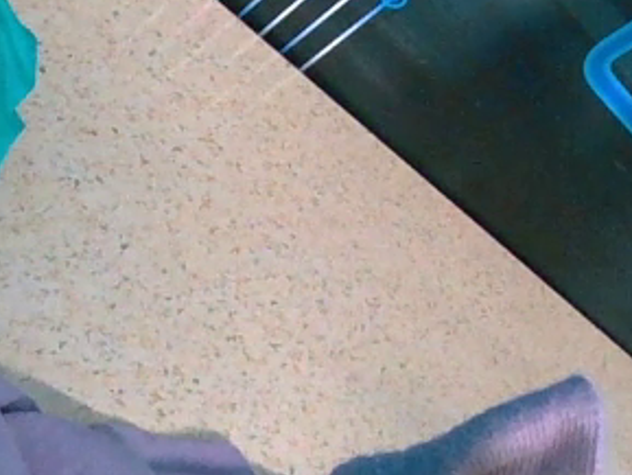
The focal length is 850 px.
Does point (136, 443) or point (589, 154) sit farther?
point (589, 154)

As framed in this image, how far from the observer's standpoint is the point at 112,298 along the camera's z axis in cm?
40.3

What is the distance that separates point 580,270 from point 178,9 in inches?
15.01

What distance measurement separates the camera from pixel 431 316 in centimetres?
56.8

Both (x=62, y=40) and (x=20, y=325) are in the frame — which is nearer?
(x=20, y=325)

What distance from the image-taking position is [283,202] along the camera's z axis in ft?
1.68

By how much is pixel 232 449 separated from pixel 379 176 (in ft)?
0.81

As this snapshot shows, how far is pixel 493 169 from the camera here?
2.047 feet

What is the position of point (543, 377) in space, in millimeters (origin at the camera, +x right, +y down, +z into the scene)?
(173, 106, 634)

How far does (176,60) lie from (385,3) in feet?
0.45

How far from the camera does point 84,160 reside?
1.392 ft

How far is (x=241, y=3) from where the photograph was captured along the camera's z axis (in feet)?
1.83

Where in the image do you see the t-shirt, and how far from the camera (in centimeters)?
(501,460), 8.0 centimeters

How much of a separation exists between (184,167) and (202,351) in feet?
0.34

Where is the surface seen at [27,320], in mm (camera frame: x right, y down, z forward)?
(-119, 34, 370)

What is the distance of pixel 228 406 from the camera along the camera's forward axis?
16.59 inches

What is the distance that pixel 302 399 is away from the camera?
18.00 inches

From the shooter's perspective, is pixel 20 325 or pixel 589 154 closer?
pixel 20 325
